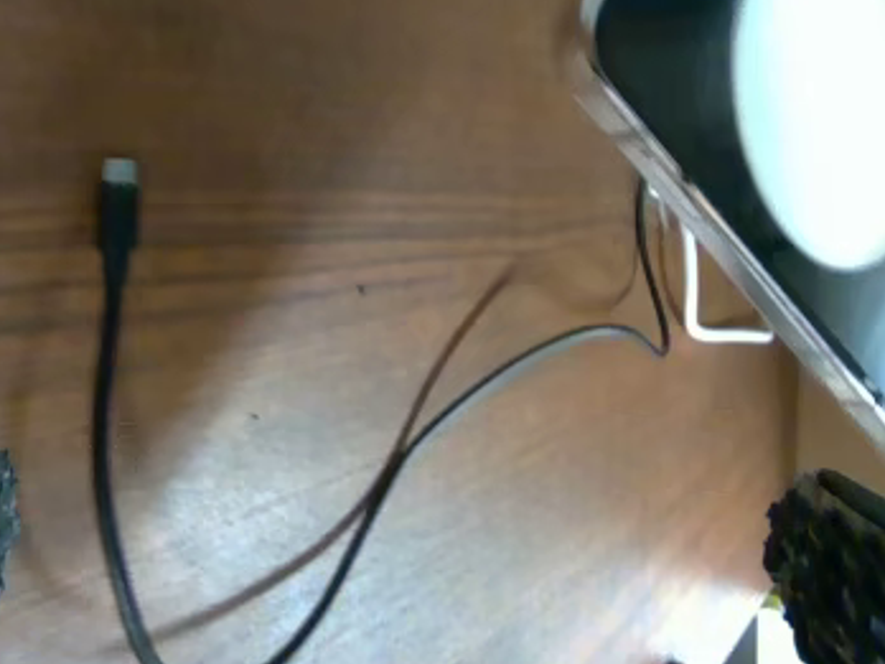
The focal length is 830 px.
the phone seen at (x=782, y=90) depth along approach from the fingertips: 0.049 meters
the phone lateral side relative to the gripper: right
